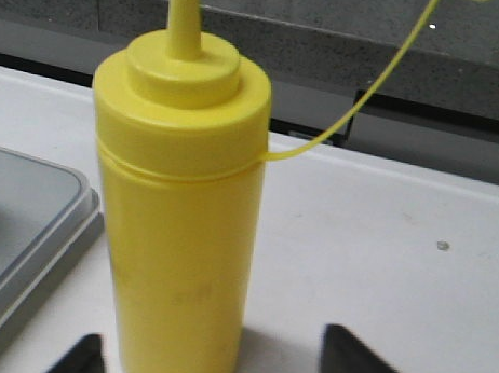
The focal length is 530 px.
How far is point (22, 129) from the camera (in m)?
0.446
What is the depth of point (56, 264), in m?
0.327
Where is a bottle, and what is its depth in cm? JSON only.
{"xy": [183, 102], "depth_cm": 16.5}
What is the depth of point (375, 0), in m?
0.447
